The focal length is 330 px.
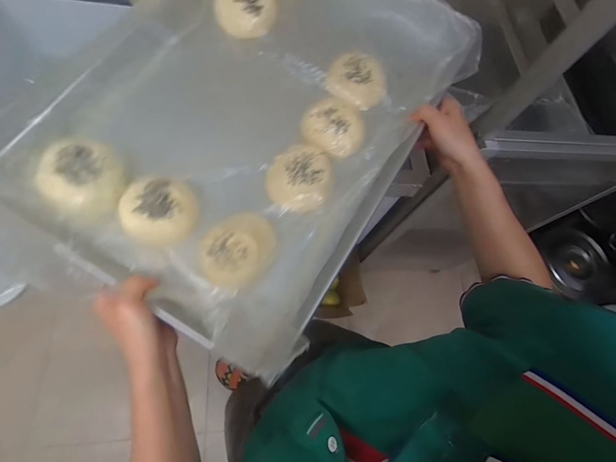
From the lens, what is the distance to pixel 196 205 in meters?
0.415

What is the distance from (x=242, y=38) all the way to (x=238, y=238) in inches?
12.12

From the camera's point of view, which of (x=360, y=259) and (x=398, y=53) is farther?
(x=360, y=259)

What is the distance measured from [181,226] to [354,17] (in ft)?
1.432

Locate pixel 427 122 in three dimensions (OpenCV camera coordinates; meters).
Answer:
(0.165, -0.149, 0.451)

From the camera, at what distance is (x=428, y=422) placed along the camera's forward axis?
0.203 meters

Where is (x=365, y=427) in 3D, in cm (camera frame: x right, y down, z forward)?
(4.3, 14.7, 24.5)

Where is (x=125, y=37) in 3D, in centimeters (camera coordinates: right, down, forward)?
(-25.0, -26.5, 44.9)

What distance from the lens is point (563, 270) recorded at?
1.342 metres

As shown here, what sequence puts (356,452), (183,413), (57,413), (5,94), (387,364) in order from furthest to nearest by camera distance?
(57,413), (5,94), (183,413), (387,364), (356,452)

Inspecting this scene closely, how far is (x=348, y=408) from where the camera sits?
0.865 feet

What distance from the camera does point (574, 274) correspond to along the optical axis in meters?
1.329

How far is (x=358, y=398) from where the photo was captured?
26.7 centimetres

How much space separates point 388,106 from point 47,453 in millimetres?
1731

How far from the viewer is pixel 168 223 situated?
1.289 feet

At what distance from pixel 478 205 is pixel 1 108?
4.652 feet

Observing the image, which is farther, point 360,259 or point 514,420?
point 360,259

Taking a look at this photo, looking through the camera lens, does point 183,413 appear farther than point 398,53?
No

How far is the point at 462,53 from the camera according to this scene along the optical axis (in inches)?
19.86

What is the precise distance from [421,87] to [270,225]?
32.0cm

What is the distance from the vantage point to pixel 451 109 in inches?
17.65

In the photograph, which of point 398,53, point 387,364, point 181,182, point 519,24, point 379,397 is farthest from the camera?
point 519,24

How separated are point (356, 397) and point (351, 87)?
1.338ft
